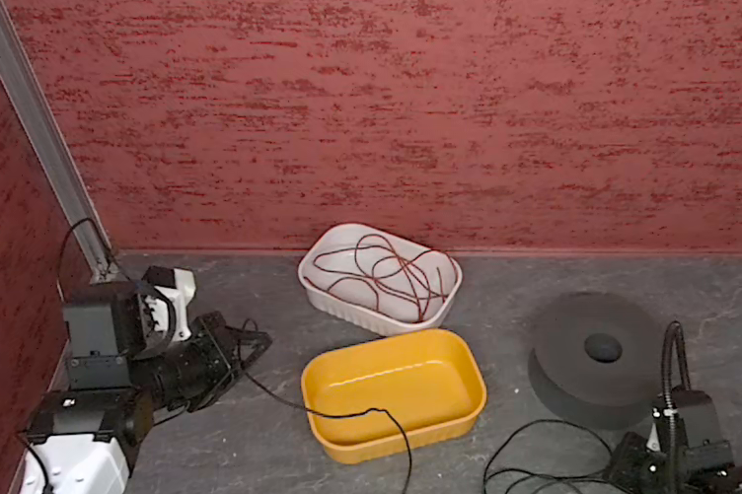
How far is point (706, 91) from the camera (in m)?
1.02
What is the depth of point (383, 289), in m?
1.19
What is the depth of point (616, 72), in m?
0.99
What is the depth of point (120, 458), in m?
0.56
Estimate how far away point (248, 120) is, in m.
1.06
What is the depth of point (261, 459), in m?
1.00
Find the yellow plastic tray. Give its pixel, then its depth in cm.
(431, 385), 106.8 cm
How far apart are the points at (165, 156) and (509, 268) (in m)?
0.59
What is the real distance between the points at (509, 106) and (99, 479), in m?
0.76
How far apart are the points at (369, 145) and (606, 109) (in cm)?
35.2
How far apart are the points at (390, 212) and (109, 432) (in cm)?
72.9
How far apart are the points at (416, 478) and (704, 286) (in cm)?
60.6
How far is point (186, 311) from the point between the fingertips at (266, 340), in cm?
10.5
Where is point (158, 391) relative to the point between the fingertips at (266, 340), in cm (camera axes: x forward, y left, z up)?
-13.7, 7.3, -4.5
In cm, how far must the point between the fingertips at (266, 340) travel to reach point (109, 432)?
26.8
